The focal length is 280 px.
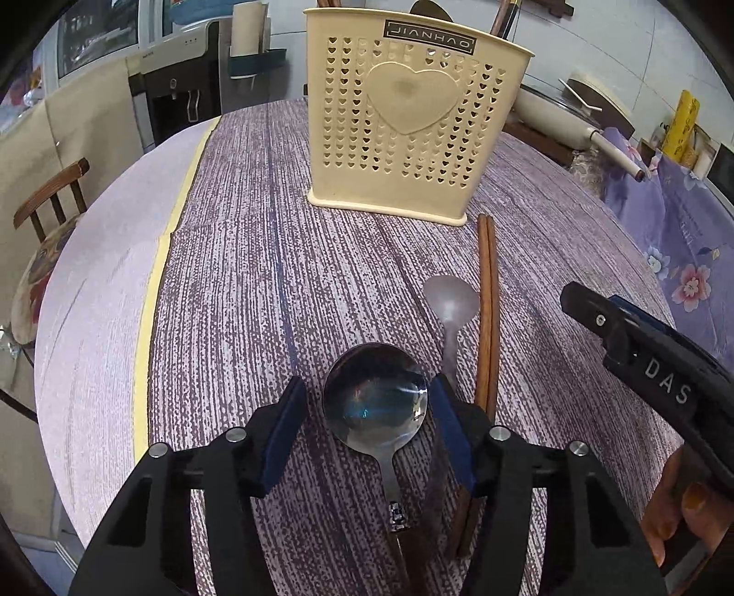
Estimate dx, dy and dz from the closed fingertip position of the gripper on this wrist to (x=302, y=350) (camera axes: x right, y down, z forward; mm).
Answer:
(-33, -14, 7)

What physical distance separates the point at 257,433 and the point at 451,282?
142 mm

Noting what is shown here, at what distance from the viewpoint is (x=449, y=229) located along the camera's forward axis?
0.693 feet

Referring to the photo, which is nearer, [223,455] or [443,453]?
[223,455]

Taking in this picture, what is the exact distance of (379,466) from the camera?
108 millimetres

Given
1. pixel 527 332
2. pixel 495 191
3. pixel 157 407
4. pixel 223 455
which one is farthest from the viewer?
pixel 495 191

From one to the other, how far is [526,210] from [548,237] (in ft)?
0.141

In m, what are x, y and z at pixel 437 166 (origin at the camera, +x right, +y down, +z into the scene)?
(0.049, -0.100, 0.176)

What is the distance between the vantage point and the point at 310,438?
0.370 feet

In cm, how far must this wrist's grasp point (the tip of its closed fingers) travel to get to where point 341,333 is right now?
3.0

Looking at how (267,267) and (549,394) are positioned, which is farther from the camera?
(267,267)

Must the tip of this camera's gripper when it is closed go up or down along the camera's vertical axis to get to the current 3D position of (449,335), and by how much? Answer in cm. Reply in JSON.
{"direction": "up", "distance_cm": 2.0}

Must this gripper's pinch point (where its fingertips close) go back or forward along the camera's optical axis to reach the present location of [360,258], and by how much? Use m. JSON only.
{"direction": "forward", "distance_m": 0.048}

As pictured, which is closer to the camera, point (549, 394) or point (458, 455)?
point (458, 455)

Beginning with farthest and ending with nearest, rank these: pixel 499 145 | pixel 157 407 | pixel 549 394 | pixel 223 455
pixel 499 145 → pixel 549 394 → pixel 157 407 → pixel 223 455

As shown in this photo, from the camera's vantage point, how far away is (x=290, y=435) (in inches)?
3.60

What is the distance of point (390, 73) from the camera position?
0.400 ft

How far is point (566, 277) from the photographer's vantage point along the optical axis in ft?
0.650

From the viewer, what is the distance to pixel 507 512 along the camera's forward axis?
45 mm

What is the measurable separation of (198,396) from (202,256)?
10.0cm

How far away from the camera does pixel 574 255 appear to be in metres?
0.222

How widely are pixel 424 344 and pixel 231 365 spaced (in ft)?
0.331

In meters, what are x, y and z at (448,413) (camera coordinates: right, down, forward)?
(0.029, 0.038, 0.093)

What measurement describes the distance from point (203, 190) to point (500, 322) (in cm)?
27.1

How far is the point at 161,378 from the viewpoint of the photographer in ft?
0.380

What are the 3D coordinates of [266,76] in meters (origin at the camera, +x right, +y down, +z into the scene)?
(-0.306, -0.696, 0.590)

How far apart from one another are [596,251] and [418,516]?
31.7 centimetres
